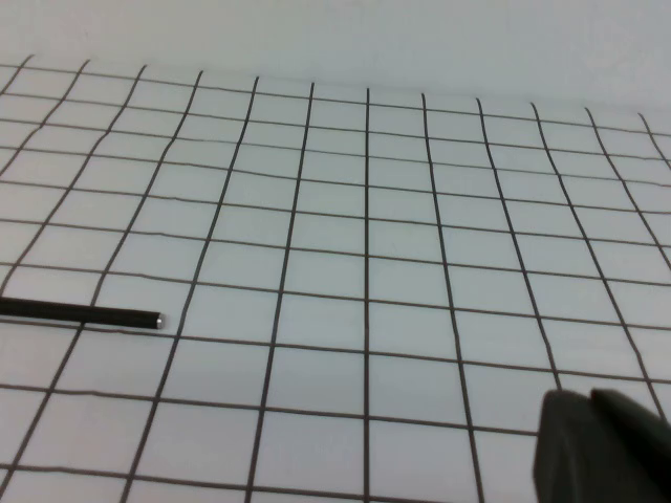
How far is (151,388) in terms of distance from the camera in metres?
0.34

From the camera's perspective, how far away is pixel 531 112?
2.079 feet

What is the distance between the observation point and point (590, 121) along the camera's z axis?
633 millimetres

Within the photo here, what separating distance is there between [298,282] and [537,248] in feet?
0.60

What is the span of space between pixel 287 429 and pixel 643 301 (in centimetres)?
26.6

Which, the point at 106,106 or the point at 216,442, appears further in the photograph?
the point at 106,106

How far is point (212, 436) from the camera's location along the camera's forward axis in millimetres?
321

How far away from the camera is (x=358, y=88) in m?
0.64

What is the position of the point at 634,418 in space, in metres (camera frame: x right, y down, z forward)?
(0.048, 0.024, 0.102)

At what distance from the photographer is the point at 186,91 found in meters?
0.60

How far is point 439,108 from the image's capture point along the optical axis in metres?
0.62

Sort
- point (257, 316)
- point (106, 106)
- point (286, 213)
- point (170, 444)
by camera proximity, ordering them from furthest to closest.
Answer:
point (106, 106), point (286, 213), point (257, 316), point (170, 444)

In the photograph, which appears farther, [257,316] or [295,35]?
[295,35]

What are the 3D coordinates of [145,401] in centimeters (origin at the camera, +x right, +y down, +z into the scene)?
(-9.8, 7.1, 33.3)

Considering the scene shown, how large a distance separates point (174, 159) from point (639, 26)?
1.439 feet

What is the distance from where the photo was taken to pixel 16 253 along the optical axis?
41.1 cm

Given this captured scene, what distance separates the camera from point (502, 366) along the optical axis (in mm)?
379

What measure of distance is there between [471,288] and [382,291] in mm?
62

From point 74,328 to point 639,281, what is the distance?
1.229 feet

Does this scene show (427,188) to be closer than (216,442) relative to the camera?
No

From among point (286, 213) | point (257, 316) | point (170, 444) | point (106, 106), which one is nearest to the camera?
point (170, 444)

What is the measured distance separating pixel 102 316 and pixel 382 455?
179mm

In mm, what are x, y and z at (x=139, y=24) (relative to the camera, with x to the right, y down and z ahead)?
(-182, -226, 602)
